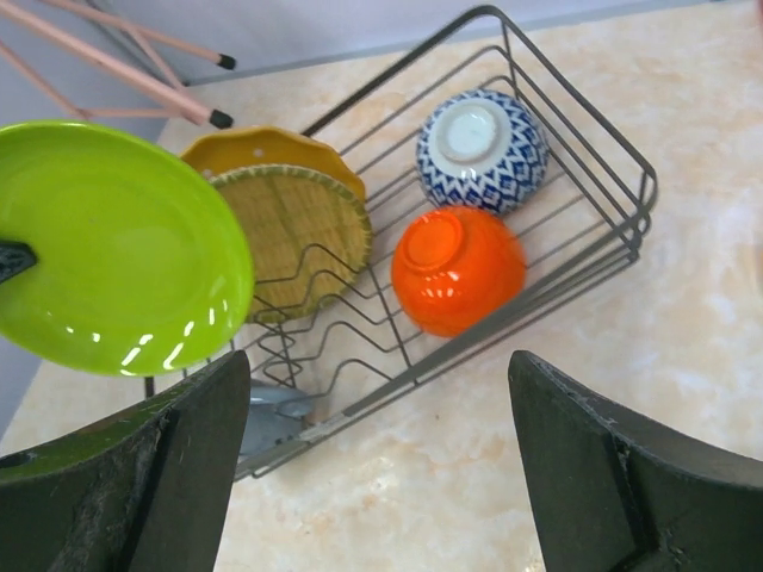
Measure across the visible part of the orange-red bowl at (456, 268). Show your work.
Actual size ~ 10.1 cm
Edge pixels: (399, 302), (508, 229)
Size in the image = sqrt((508 - 399)**2 + (302 - 229)**2) = 131 px
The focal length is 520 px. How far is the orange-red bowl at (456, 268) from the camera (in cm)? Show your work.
Depth = focal length * actual size / size in the image = 520 * 10.1 / 131 = 40.1 cm
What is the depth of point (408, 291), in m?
0.401
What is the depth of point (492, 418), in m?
0.394
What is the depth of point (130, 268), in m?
0.277
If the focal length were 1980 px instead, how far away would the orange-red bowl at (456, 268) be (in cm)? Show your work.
Depth = focal length * actual size / size in the image = 1980 * 10.1 / 131 = 152.7 cm
